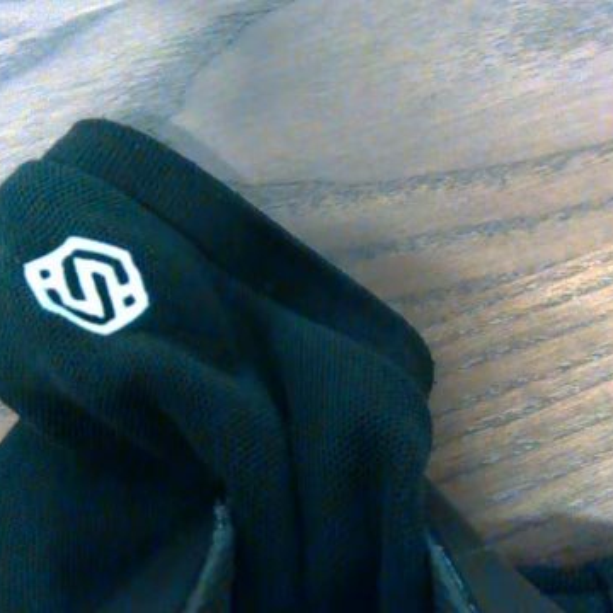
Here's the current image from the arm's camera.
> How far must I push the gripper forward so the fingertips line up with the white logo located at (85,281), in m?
Approx. 0.019 m
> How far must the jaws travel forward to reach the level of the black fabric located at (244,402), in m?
Approx. 0.006 m
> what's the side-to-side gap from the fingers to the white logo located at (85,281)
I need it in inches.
1.6 in to the left
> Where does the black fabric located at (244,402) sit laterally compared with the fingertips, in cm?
1.3 cm to the left
